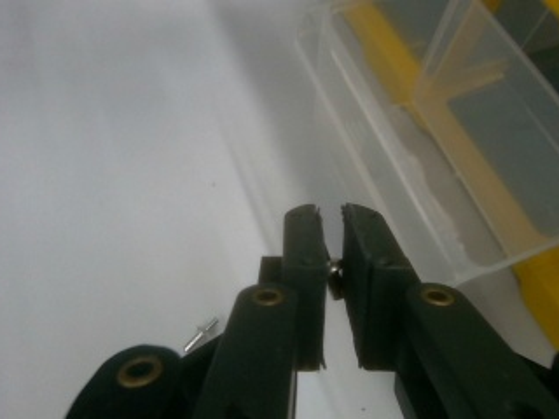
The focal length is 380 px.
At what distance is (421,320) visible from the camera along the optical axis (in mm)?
62

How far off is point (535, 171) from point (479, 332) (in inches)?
5.13

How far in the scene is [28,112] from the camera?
0.822 ft

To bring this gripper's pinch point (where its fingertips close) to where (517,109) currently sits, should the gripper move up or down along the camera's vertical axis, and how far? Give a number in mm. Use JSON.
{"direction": "up", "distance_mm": 50}

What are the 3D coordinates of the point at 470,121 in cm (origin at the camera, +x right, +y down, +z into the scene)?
(9.5, -4.4, 18.5)

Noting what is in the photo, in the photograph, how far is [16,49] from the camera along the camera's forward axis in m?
0.27

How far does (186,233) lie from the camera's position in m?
0.22

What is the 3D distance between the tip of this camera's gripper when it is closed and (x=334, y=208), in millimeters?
116

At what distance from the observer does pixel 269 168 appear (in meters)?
0.24

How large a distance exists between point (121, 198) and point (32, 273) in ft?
0.20

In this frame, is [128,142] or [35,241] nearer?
[35,241]

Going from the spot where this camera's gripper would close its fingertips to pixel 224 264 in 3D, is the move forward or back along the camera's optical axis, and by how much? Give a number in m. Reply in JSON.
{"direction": "forward", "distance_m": 0.098}

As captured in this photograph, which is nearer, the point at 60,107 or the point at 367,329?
the point at 367,329

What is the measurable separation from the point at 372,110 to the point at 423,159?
0.13 m

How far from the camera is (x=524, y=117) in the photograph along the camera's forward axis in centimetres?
15.1

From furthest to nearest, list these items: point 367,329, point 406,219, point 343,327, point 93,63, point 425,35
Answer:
point 93,63 > point 425,35 > point 343,327 > point 406,219 > point 367,329

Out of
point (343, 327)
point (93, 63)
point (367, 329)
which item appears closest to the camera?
point (367, 329)

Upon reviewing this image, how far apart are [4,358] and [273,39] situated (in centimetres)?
25.6

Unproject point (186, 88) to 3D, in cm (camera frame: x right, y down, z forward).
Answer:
(-6.4, -8.3, 26.2)

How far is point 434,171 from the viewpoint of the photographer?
236 mm

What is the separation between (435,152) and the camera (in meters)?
0.24

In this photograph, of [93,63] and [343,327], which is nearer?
[343,327]

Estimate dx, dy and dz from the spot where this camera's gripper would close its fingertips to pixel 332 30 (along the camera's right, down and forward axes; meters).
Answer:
(0.007, -0.076, 0.030)

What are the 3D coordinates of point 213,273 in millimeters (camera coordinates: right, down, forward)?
(-35, 35, 208)

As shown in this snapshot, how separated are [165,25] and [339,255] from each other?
0.22m

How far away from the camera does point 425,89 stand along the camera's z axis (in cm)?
20.8

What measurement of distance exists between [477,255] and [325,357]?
0.10 m
